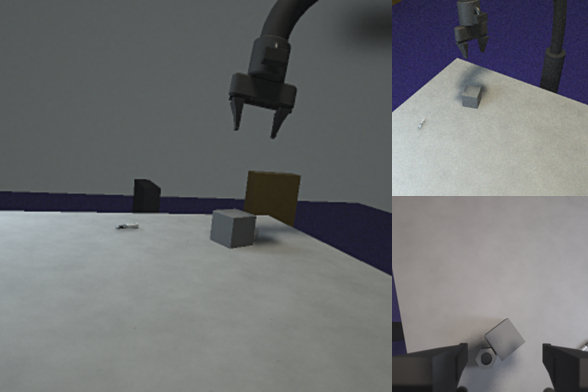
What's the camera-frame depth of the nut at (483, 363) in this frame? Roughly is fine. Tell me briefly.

27 centimeters from the camera.

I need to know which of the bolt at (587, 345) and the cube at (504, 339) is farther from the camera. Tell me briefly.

The bolt, I'd say.

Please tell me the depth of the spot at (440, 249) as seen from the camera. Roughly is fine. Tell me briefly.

35 centimeters from the camera.

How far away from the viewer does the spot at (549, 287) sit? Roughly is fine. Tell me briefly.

Estimated at 33 centimeters.

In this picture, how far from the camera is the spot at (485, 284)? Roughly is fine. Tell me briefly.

The depth is 33 centimeters.

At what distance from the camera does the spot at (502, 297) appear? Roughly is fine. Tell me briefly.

Maybe 32 centimeters.

